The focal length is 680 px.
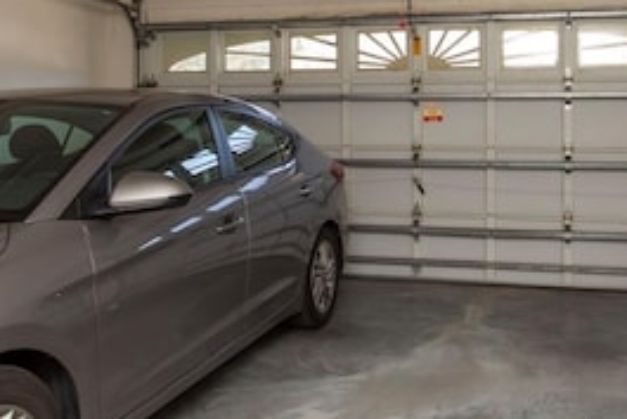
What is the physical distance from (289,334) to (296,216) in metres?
0.85

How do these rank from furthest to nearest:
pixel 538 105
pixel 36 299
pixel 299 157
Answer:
1. pixel 538 105
2. pixel 299 157
3. pixel 36 299

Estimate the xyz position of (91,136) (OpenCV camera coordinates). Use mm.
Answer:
(-821, -294, 2668)

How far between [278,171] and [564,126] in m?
2.75

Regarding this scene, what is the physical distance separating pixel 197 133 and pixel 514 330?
8.08ft

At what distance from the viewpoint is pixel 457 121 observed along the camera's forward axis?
5616 mm

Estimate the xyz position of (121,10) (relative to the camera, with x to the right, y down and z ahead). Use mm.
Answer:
(-1801, -1934, 6573)

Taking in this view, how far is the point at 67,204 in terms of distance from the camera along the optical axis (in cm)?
236

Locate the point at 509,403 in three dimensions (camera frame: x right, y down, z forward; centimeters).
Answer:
(95, 90, 328)

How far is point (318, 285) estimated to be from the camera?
4330mm

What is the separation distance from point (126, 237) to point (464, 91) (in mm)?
3734

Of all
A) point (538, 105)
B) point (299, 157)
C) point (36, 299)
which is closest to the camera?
point (36, 299)

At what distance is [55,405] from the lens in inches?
89.1

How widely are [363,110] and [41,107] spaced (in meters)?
3.38

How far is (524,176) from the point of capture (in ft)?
18.0

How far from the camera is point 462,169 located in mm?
5658

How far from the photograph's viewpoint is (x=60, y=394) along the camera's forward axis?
2333mm

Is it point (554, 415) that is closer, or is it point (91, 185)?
point (91, 185)

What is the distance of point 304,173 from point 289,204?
339mm

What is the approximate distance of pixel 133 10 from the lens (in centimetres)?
648

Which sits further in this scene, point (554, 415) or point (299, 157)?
point (299, 157)

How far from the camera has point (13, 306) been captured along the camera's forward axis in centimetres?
205

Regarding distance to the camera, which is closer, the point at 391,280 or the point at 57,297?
the point at 57,297
